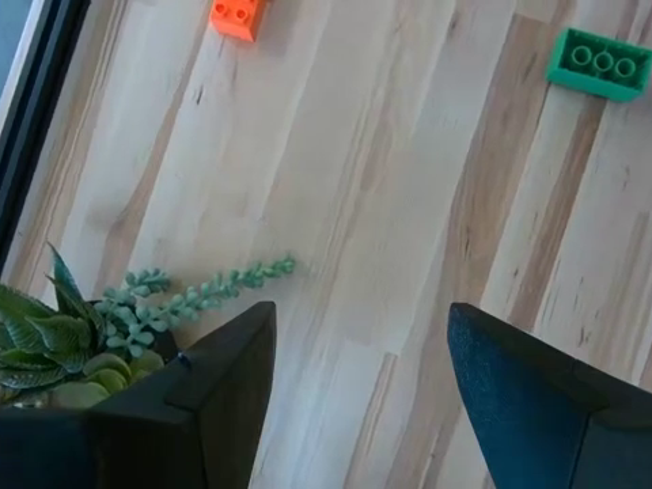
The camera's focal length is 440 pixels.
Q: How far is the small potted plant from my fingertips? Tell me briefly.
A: Approximately 21.4cm.
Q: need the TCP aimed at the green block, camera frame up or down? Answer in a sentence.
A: Head up to aim at the green block.
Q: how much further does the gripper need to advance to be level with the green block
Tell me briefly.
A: Something like 24.1cm.
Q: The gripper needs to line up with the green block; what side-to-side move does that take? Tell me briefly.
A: Roughly 17.9cm to the right for the green block.
